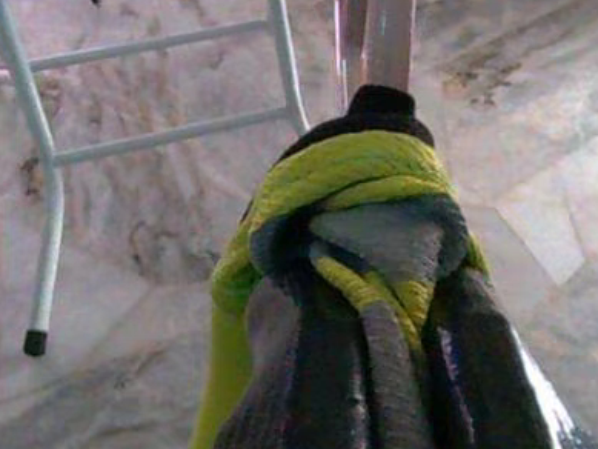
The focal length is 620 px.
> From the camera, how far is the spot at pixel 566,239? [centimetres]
96.2 cm
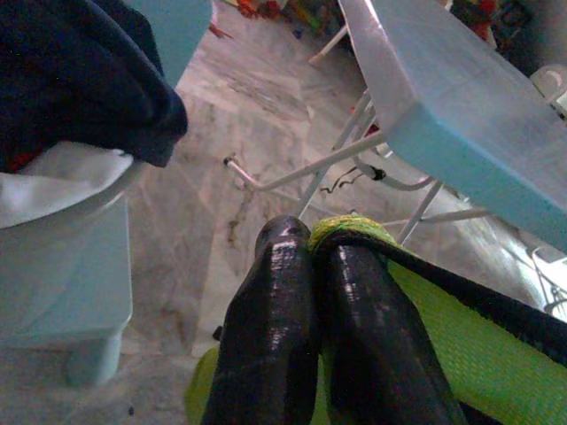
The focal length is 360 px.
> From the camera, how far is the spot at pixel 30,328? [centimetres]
45.3 cm
